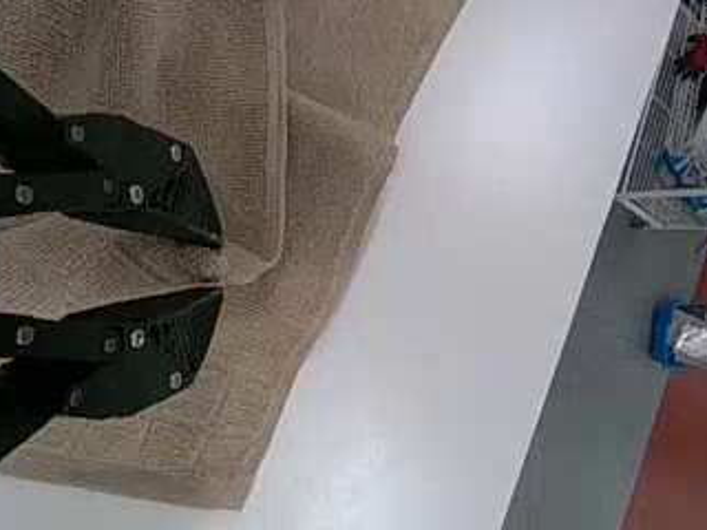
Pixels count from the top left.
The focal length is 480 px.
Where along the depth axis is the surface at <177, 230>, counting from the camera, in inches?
7.4 in

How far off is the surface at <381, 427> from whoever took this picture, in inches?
11.6 in

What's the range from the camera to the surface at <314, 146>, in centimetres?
23.9 cm

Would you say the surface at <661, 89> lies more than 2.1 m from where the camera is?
no

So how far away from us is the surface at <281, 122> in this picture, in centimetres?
22.7 cm

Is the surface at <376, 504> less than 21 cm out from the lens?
no

